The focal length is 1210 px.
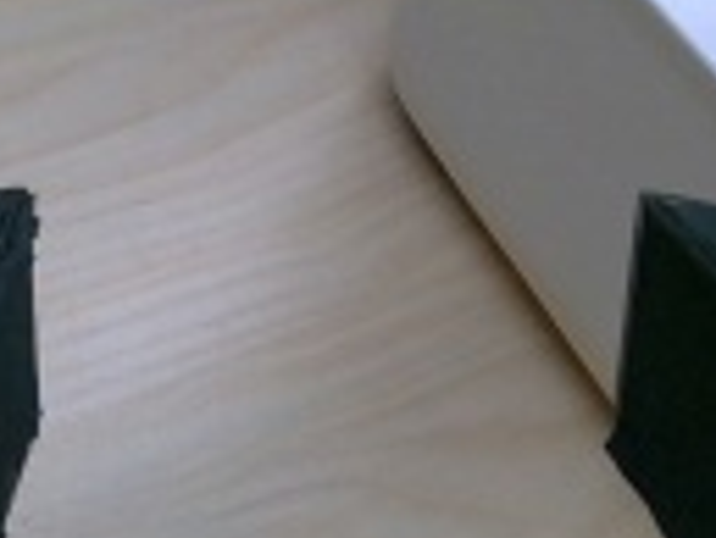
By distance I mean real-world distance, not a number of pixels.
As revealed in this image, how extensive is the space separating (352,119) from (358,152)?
1.1 centimetres

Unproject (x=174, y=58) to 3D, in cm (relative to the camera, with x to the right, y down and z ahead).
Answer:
(-4.5, -5.2, 29.1)

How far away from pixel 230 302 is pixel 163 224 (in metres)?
0.024

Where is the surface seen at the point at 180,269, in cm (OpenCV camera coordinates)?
(-3.8, 0.0, 25.6)

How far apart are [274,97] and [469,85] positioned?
0.054 metres

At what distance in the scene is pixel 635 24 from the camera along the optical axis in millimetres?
212

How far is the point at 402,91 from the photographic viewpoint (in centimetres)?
28.4

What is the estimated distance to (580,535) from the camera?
24.6 centimetres

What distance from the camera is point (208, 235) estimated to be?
0.263 meters

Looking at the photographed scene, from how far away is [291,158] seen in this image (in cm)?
28.2

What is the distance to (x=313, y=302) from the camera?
0.853 feet

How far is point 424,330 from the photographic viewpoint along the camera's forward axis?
0.264 m

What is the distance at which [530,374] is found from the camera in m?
0.266

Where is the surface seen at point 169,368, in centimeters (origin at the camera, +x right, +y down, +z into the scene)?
(-3.8, 2.0, 24.1)

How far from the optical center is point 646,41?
212 millimetres
